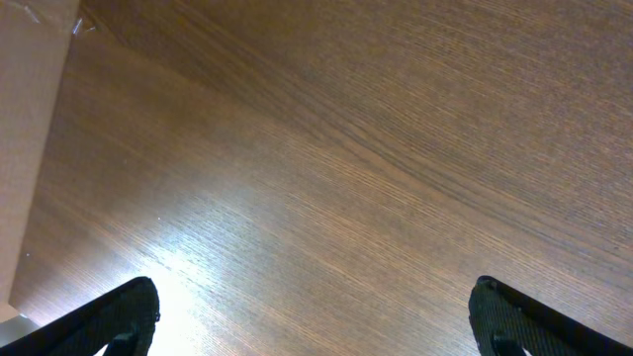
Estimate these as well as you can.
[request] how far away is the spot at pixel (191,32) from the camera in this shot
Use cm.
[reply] 31.0 centimetres
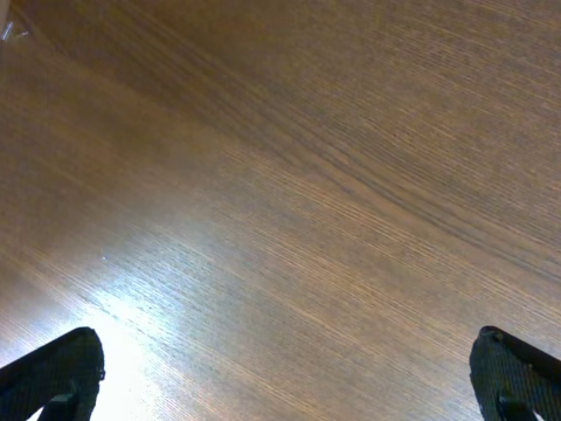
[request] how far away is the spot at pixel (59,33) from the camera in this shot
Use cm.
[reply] 33.7 centimetres
